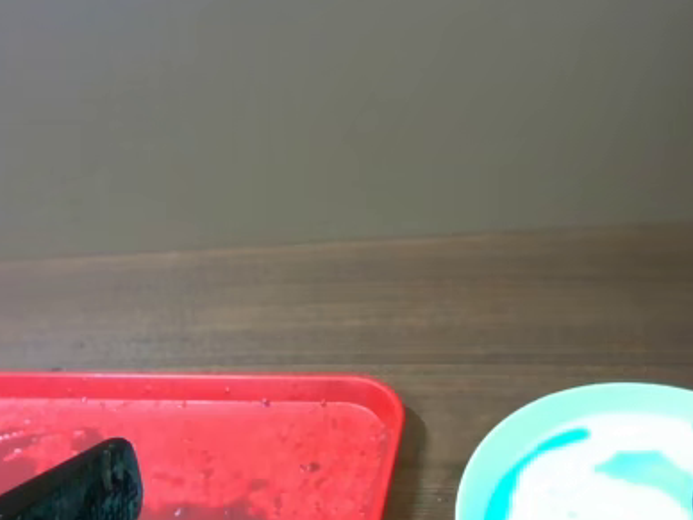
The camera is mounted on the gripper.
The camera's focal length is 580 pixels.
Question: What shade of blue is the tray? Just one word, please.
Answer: Red

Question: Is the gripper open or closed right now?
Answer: I can't tell, because only one dark fingertip-like part shows at the lower left edge.

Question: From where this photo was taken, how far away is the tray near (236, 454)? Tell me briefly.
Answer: It's roughly 368 millimetres from the lens.

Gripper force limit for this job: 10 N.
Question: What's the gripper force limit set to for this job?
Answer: The gripper force limit is set to 10 N.

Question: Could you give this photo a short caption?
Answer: Wet tray and round dish on a table

